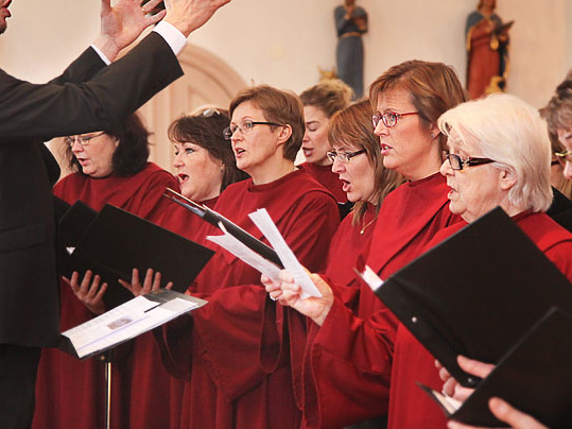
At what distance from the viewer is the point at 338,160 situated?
3.79 meters

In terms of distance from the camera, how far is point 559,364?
170 centimetres

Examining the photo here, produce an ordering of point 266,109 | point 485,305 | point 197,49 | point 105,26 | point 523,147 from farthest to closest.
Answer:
1. point 197,49
2. point 266,109
3. point 105,26
4. point 523,147
5. point 485,305

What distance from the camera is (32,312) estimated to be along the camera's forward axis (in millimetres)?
3009

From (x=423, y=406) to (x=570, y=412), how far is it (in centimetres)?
107

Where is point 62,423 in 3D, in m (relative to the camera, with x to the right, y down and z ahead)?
(-1.13, 1.05, 4.88)

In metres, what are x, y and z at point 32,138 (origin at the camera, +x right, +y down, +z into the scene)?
(-0.77, -0.23, 2.95)

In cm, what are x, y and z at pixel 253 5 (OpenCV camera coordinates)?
(-43, -274, 1274)

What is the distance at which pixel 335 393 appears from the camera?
118 inches

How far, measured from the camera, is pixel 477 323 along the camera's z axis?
2021 millimetres

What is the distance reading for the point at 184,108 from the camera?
12.7 m

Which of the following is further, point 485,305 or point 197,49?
point 197,49

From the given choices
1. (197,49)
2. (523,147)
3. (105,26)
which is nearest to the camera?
(523,147)

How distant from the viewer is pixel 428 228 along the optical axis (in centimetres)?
319

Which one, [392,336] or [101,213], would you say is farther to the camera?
[101,213]

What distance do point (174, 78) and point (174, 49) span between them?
0.34ft

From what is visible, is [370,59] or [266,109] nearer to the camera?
[266,109]

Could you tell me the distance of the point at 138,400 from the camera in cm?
471

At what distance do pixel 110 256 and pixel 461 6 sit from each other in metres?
10.1

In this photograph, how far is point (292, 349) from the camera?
3786mm

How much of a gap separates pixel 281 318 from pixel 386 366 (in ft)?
2.87

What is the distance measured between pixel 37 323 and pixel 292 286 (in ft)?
2.62

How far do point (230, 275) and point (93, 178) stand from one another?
1.27m
